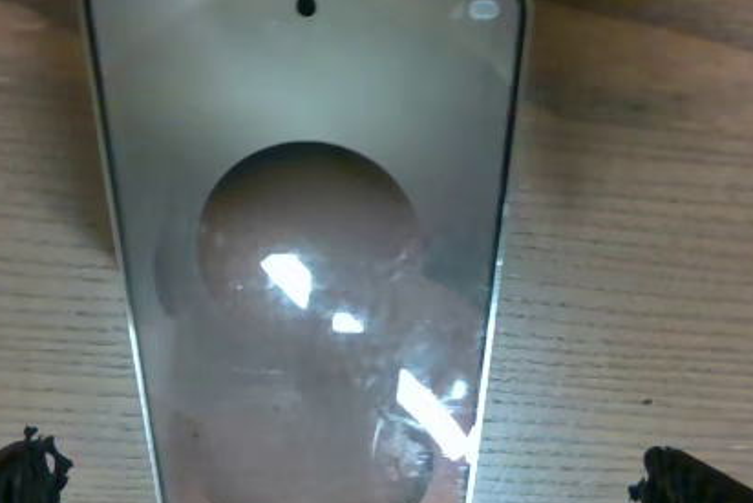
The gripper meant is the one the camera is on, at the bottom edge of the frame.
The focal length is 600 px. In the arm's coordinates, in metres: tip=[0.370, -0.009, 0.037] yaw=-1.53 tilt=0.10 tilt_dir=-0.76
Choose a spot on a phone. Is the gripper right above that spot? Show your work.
Phone: at (306, 92)
Spot straight below the gripper: (347, 360)
Gap right in the picture ≈ -0.008 m
Gap up in the picture ≈ 0.056 m
Picture right, in the arm's axes = (cos(yaw), sin(yaw)) = (cos(-1.53), sin(-1.53)) = (0.041, -0.999)
Picture up, in the arm's axes = (-sin(yaw), cos(yaw)) = (0.999, 0.041)
Move = gap right × picture right + gap up × picture up = -0.008 × (0.041, -0.999) + 0.056 × (0.999, 0.041) = (0.056, 0.010) m
Goal = tip + move = (0.370, -0.009) + (0.056, 0.010) = (0.426, 0.001) m
Distance to move = √(0.056² + 0.010²) = 0.057 m
Lined up (within 0.02 m)? 0.057 ≥ 0.02, so no
